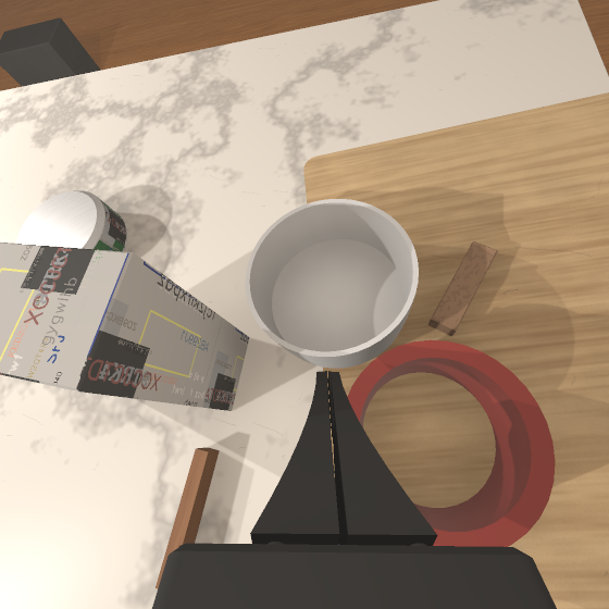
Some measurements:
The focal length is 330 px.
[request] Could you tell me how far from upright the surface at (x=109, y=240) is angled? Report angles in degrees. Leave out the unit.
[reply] 0
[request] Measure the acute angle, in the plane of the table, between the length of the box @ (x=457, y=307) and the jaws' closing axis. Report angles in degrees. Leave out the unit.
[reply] 58
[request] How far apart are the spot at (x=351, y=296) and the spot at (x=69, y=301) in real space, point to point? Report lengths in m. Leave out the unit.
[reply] 0.165
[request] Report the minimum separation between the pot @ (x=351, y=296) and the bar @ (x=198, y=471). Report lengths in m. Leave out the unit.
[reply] 0.080
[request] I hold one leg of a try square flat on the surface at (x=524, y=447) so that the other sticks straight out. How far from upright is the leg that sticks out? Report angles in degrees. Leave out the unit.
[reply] 90
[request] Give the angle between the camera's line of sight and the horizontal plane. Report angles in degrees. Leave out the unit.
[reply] 66
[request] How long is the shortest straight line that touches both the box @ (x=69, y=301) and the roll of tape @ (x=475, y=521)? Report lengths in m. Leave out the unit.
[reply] 0.080
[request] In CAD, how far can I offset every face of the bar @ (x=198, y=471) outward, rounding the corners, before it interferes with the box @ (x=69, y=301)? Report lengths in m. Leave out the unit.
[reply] 0.026
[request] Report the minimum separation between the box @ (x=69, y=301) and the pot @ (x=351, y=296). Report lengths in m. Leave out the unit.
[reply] 0.018
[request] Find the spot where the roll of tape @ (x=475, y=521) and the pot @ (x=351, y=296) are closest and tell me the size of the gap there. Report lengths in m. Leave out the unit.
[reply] 0.007
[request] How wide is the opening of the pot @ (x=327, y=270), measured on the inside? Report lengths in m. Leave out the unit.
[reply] 0.098
